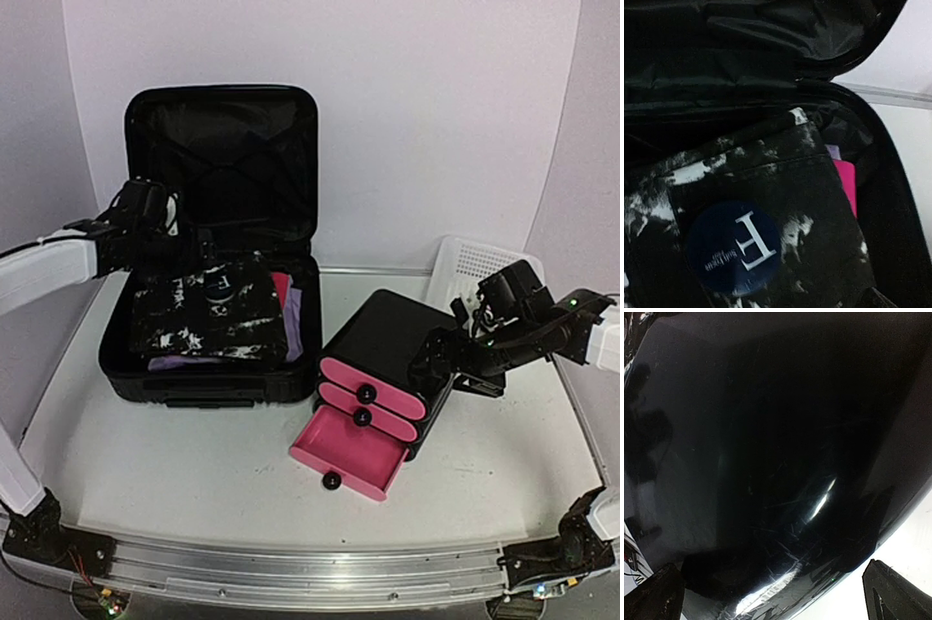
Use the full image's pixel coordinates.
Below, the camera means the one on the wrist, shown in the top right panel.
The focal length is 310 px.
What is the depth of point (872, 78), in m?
0.507
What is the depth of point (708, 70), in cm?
28.0
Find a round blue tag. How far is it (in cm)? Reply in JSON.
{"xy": [735, 251], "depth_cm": 18.9}
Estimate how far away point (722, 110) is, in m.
0.297
